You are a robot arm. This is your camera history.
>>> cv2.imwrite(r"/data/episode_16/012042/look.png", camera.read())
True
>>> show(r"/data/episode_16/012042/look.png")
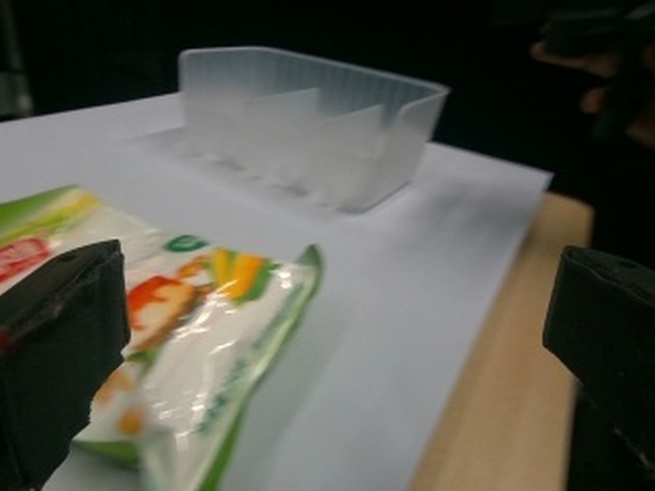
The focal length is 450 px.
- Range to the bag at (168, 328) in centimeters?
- 17.6 cm
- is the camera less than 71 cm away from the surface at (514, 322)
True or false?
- true
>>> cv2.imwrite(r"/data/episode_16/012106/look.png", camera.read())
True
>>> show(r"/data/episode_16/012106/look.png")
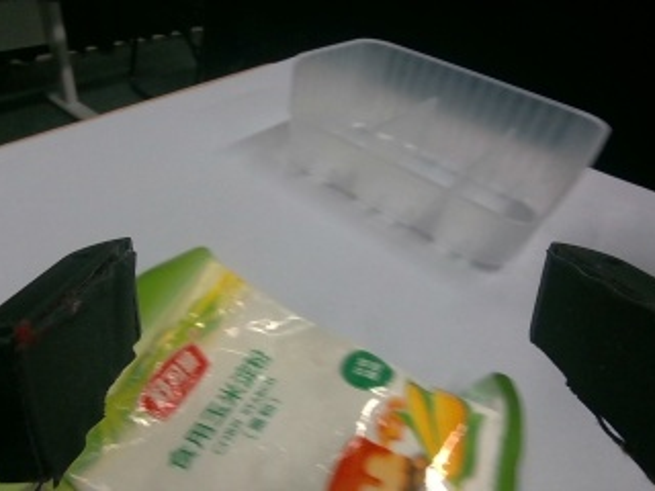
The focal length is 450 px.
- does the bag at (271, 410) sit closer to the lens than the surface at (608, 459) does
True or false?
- true
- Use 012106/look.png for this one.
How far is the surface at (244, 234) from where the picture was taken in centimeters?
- 32.8 cm
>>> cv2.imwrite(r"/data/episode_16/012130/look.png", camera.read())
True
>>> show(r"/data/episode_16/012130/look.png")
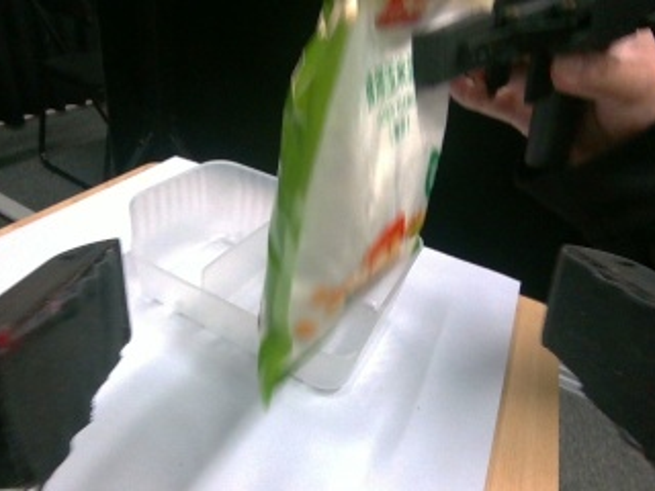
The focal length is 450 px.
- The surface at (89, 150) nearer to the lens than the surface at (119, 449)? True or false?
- false
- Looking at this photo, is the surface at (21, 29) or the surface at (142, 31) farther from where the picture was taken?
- the surface at (21, 29)
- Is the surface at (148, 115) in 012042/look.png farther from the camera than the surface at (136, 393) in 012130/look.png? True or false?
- true
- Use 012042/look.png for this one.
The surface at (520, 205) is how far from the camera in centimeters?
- 44.4 cm
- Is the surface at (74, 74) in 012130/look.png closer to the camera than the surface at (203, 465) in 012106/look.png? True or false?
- false
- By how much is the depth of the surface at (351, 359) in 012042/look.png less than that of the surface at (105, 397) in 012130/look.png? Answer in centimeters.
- 8.0 cm
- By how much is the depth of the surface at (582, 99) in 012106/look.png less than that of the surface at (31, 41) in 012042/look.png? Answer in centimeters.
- 126.6 cm
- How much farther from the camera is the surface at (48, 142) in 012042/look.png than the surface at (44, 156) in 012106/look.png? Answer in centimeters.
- 6.7 cm
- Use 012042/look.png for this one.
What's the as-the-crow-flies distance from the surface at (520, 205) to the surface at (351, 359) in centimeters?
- 29.1 cm
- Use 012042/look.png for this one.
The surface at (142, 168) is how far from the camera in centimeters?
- 39.7 cm
